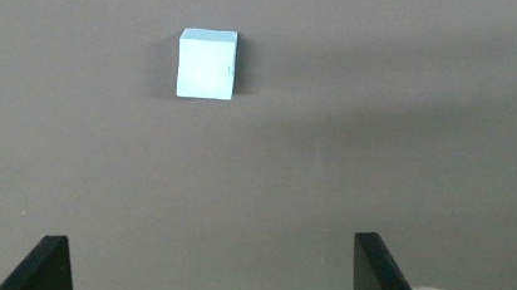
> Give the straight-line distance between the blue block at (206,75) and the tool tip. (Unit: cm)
34.6 centimetres
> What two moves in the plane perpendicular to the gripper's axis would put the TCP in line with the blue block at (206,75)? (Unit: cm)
left 3.0 centimetres, then up 3.9 centimetres
